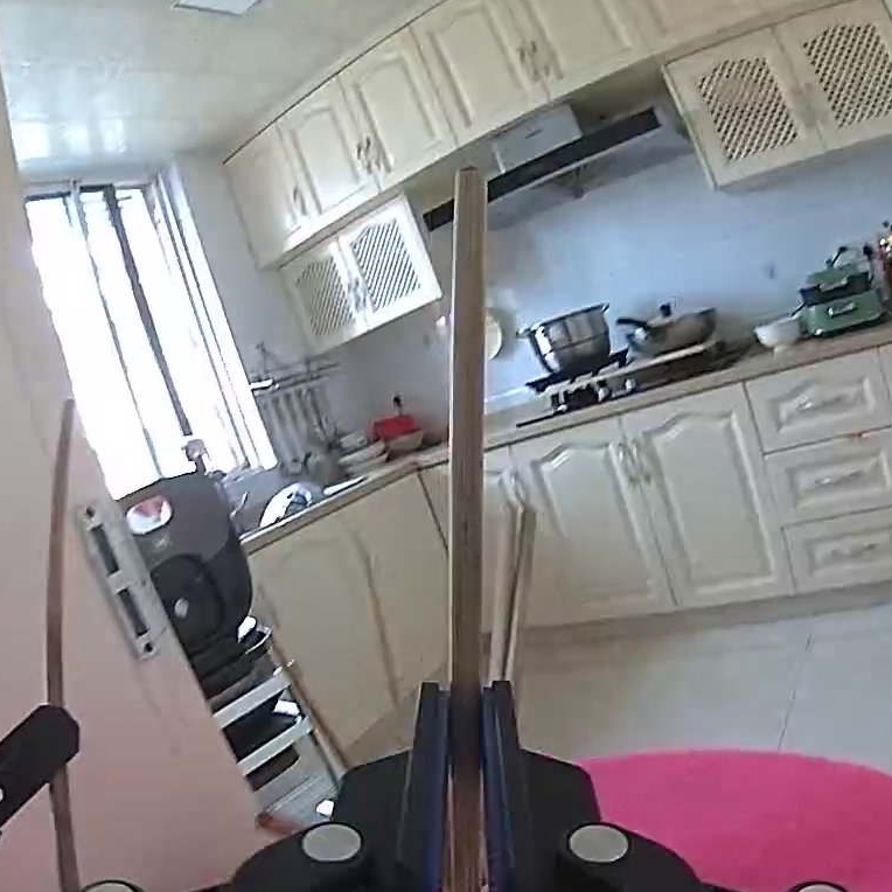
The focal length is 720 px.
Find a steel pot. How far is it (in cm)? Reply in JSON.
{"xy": [573, 342], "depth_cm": 236.9}
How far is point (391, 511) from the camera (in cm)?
245.7
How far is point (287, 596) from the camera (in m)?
2.031
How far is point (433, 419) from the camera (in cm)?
308.7
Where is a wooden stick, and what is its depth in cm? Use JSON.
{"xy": [469, 575], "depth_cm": 11.6}
